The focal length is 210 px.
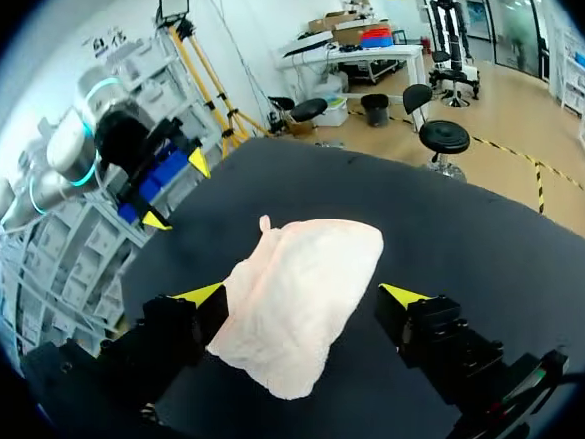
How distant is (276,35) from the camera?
185.8 centimetres

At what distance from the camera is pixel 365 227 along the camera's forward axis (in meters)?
0.25

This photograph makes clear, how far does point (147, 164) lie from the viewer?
0.24 meters

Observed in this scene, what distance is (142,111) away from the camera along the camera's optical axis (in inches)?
43.62

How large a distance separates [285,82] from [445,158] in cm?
209.2

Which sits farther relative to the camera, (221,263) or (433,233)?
(221,263)

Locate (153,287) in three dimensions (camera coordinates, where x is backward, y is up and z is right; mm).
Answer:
(-420, -168, -346)

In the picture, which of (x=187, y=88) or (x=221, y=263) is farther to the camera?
(x=187, y=88)

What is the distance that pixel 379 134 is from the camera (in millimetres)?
1675

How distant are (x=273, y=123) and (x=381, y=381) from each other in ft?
8.60

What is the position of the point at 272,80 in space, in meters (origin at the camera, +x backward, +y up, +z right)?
(-2.129, 1.663, -0.262)

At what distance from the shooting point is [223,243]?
1.321 ft

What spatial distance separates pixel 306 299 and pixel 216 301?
136mm

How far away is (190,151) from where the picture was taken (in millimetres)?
242

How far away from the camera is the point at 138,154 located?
0.726ft

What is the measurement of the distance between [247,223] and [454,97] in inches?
101.27

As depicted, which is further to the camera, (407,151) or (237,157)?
(407,151)

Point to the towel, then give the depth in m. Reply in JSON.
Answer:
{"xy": [300, 289], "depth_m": 0.216}
